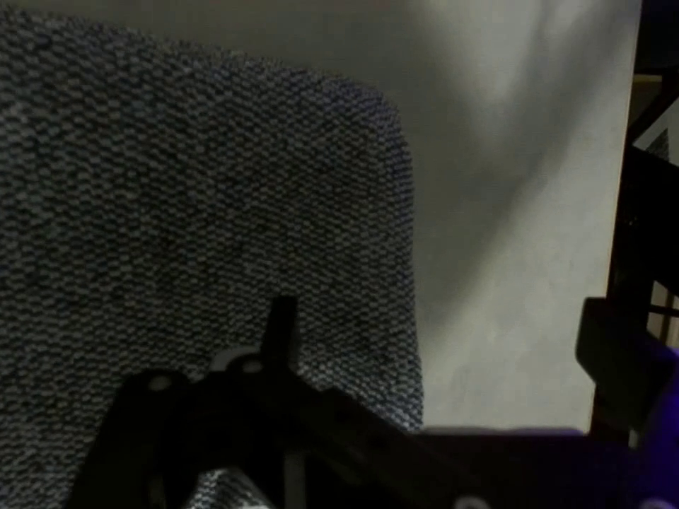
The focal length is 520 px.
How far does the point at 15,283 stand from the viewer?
0.155 metres

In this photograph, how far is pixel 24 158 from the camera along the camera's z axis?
14.9 centimetres

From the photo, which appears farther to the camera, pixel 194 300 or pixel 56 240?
pixel 194 300

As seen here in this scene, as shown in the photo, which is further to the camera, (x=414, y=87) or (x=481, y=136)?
(x=481, y=136)

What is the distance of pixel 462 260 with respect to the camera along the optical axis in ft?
1.072

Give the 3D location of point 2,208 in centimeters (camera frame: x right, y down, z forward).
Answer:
(-9.6, -1.3, 14.9)

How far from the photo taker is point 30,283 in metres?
0.157

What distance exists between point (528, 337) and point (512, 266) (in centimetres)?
7.1

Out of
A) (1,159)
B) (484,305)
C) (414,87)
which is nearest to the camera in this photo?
(1,159)

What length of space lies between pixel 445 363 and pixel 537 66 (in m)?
0.198

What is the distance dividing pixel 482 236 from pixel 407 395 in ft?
0.466

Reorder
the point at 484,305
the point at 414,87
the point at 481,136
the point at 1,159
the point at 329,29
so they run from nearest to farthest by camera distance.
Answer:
1. the point at 1,159
2. the point at 329,29
3. the point at 414,87
4. the point at 481,136
5. the point at 484,305

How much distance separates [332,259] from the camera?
0.214 meters

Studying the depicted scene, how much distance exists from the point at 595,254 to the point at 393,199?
274mm

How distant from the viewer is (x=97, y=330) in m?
0.171

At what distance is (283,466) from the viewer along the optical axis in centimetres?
9.8

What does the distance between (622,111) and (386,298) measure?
0.288 meters

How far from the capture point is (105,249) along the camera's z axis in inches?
6.62

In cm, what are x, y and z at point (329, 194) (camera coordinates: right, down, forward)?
(-0.4, -2.4, 20.8)

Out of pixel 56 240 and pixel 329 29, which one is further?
pixel 329 29

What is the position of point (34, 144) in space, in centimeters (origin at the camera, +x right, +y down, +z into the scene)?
(-8.7, -3.1, 14.9)

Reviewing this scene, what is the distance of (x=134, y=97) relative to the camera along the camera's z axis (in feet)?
0.531
